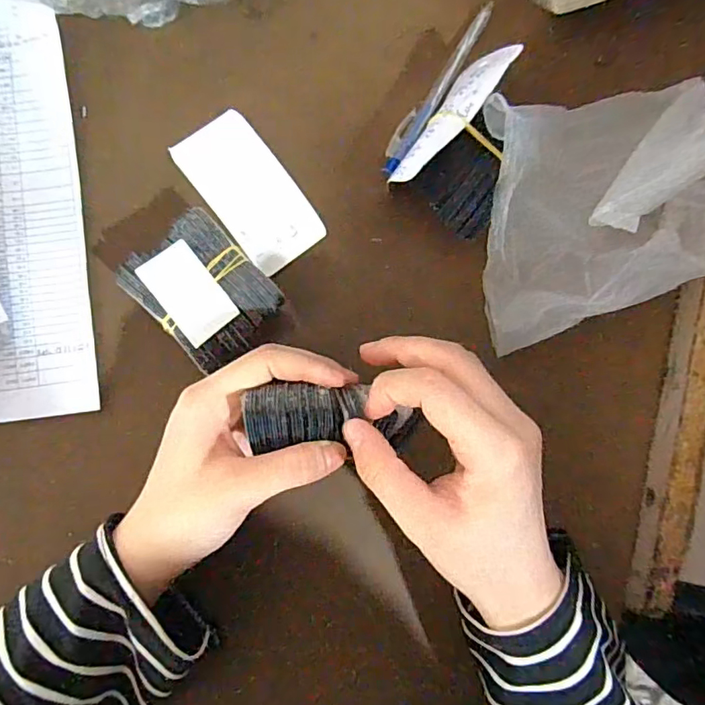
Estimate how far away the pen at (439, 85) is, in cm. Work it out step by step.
Edges: (493, 10), (383, 169)
Physical span parallel to the image plane ≈ 12.6 cm
Span in the image = √((493 - 383)² + (169 - 10)²) = 193 px
Focal length ≈ 540 px
Depth = focal length × physical span / span in the image = 540 × 12.6 / 193 = 35.3 cm
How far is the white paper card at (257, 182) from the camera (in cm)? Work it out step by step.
Edges: (200, 128), (300, 256)
Physical span parallel to the image plane ≈ 10.1 cm
Span in the image = √((300 - 200)² + (256 - 128)²) = 162 px
Depth = focal length × physical span / span in the image = 540 × 10.1 / 162 = 33.7 cm
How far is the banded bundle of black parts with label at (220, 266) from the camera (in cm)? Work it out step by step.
Edges: (132, 253), (233, 359)
Physical span parallel to the image plane ≈ 8.5 cm
Span in the image = √((233 - 132)² + (359 - 253)²) = 146 px
Depth = focal length × physical span / span in the image = 540 × 8.5 / 146 = 31.4 cm
